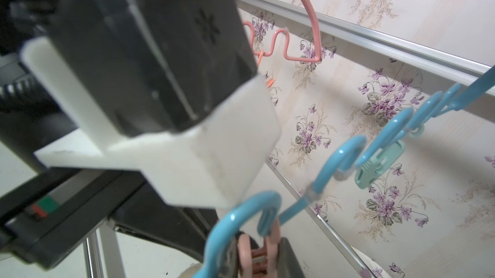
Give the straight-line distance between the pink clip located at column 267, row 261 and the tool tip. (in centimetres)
1.6

